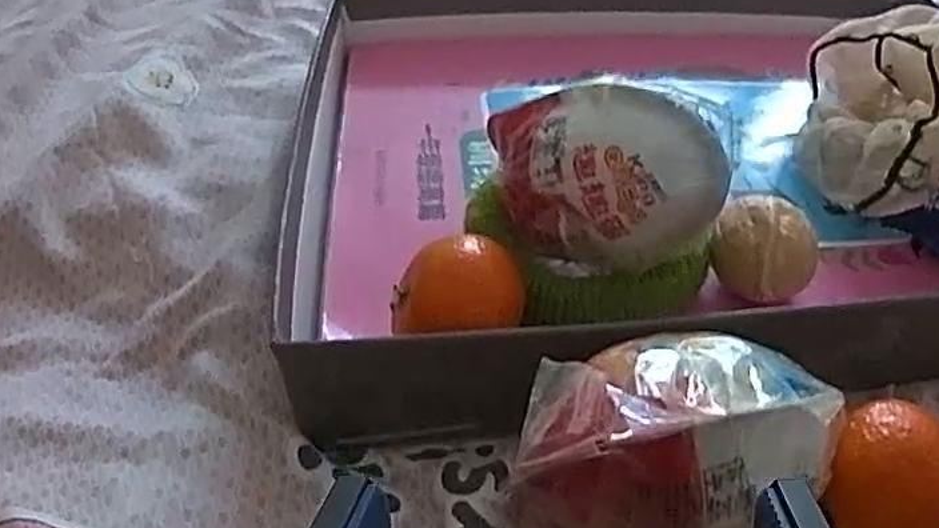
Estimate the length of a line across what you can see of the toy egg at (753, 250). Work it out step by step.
Actual size ≈ 3.2 cm
Opposite edges: (711, 250), (818, 250)
Size in pixels = 818 − 711 = 107 px
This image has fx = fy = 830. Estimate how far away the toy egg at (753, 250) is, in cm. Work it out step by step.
Depth = focal length × actual size / size in pixels = 830 × 3.2 / 107 = 24.8 cm
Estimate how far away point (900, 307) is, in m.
0.211
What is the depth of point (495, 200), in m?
0.239
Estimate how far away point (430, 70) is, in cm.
34.8
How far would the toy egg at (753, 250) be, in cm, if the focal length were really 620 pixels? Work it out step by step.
Depth = focal length × actual size / size in pixels = 620 × 3.2 / 107 = 18.5 cm
